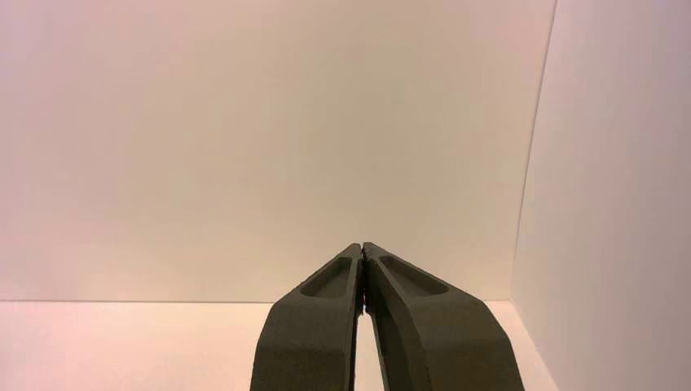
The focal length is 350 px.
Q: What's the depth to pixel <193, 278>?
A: 0.599 meters
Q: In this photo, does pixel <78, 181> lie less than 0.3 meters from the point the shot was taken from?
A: no
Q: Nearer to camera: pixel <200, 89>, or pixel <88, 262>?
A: pixel <200, 89>
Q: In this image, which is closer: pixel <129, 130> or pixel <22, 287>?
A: pixel <129, 130>
